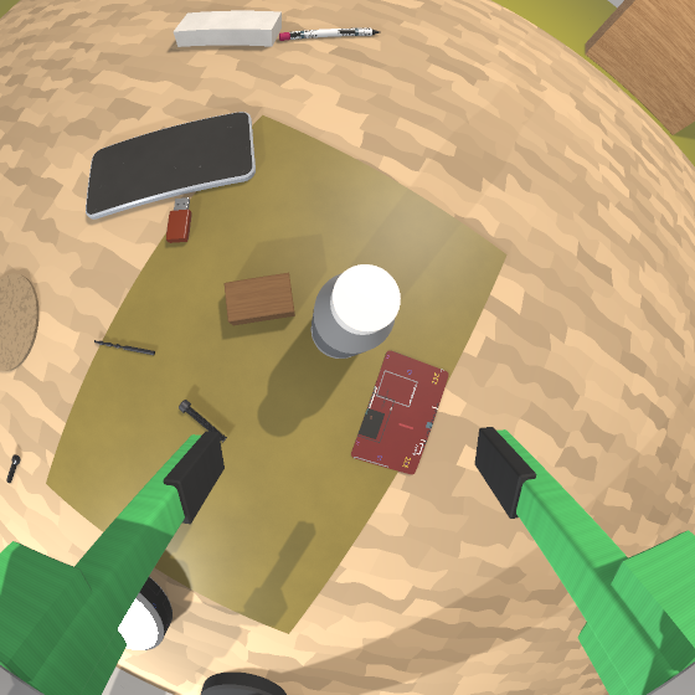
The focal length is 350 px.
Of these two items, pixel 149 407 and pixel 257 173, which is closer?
pixel 149 407

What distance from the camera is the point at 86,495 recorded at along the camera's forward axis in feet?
0.731

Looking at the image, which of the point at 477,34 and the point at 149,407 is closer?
the point at 149,407

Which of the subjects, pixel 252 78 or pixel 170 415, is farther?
pixel 252 78

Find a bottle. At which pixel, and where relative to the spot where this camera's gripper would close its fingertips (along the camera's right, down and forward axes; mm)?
(356, 309), offset (3, -50, 41)

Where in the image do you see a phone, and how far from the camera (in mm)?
[171,163], 245 mm

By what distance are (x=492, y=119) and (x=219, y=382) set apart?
373 millimetres

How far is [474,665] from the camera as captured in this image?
253mm

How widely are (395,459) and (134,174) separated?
12.79 inches

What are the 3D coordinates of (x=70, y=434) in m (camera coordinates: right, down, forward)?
(-0.235, 0.074, 0.225)

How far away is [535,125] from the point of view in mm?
309

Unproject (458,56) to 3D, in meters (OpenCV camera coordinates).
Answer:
(0.134, -0.351, 0.306)

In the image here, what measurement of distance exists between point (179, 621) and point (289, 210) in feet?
1.233

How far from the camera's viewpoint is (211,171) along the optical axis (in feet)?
0.817

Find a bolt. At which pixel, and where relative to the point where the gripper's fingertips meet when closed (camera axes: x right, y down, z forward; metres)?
[199,418], offset (-0.108, 0.018, 0.128)

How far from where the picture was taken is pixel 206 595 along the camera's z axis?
23.0cm

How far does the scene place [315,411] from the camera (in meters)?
0.254

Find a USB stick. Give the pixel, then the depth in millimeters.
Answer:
(179, 221), 243 millimeters

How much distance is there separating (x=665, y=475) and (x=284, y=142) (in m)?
0.586

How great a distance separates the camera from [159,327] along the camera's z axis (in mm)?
244

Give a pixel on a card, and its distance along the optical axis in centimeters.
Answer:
(400,413), 26.1 centimeters

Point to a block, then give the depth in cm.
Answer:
[258, 299], 23.5 cm

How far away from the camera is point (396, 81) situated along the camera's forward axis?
290 millimetres
